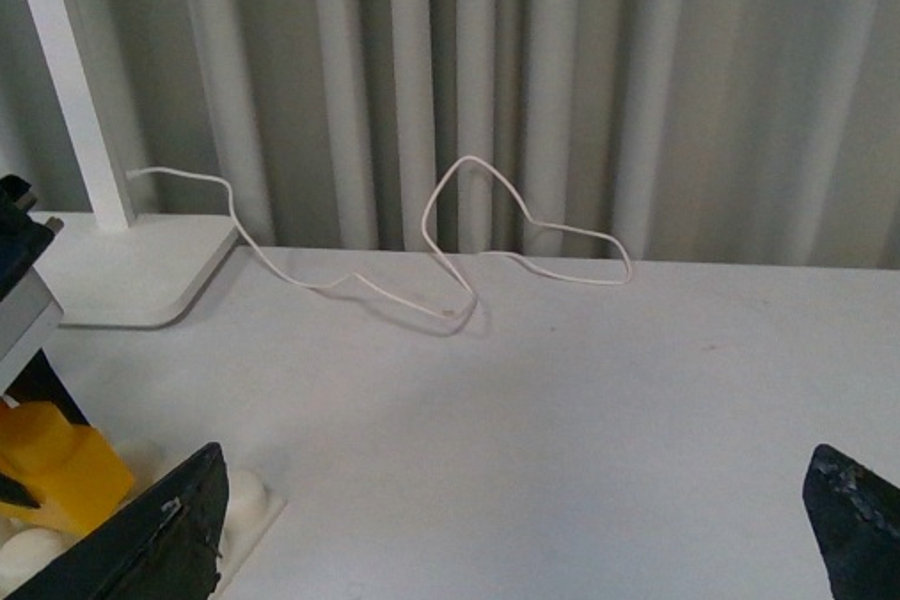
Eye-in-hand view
(1) How far apart are the jaw tips and the yellow block?
Solution: approx. 25.4 cm
